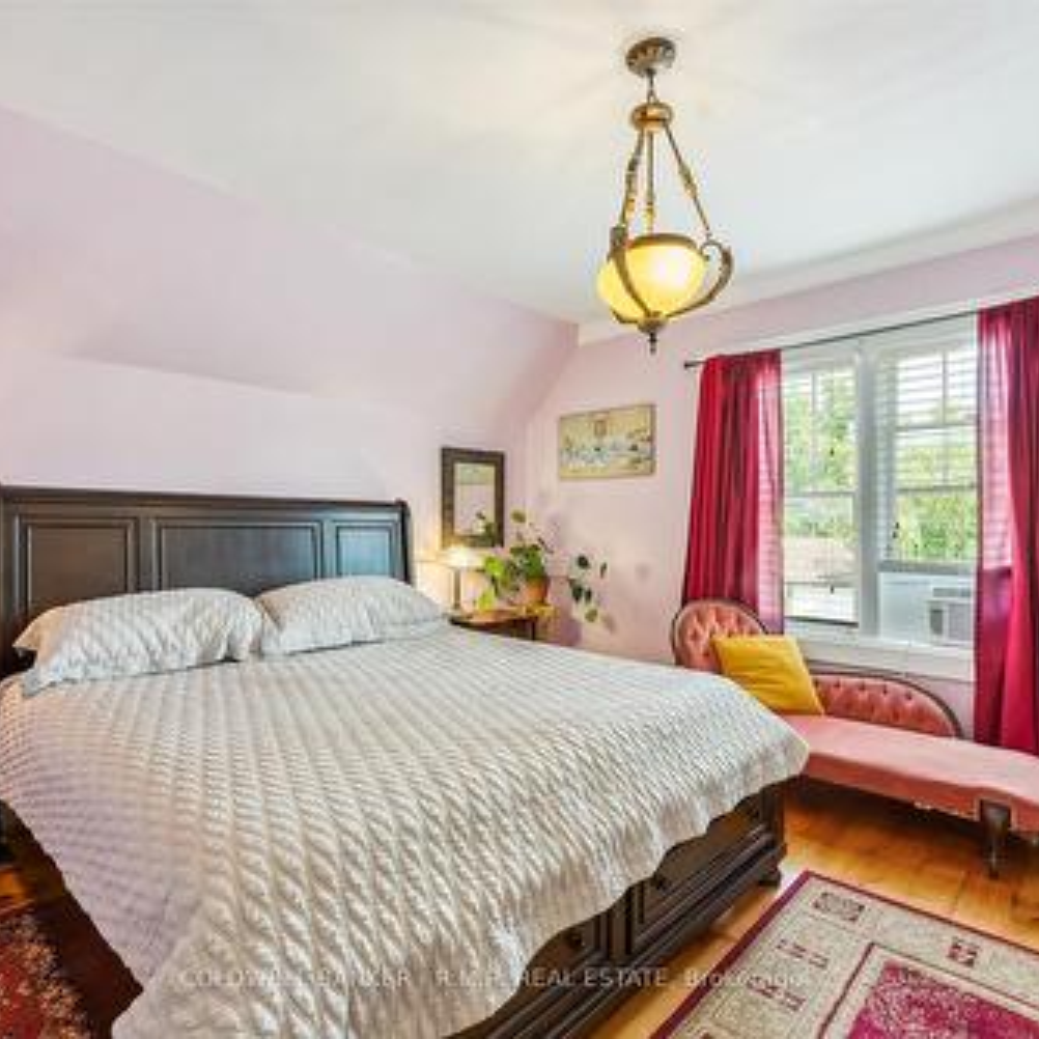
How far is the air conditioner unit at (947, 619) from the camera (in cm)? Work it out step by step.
Edge pixels: (950, 586), (950, 644)
Physical span ≈ 27.3 cm
Span in pixels = 644 - 586 = 58 px
Focal length ≈ 670 px
Depth = focal length * physical span / span in pixels = 670 * 27.3 / 58 = 315.4 cm
